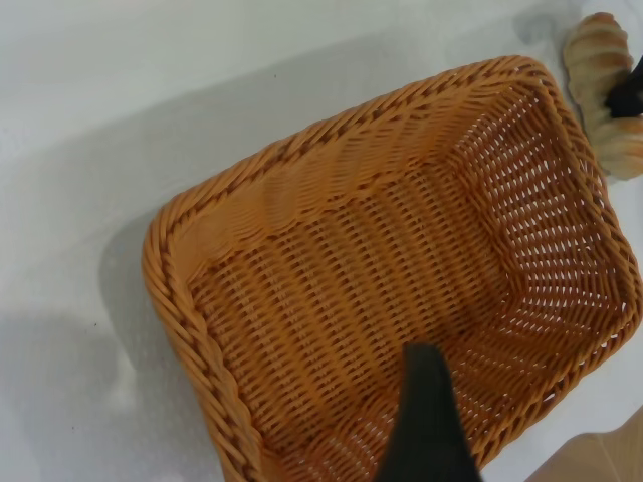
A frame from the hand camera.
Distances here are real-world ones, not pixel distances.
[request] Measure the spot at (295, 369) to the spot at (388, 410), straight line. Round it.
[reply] My estimate is 6 cm.
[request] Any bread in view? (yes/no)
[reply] yes
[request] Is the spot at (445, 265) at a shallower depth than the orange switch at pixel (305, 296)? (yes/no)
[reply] No orange switch in view, so I can't say.
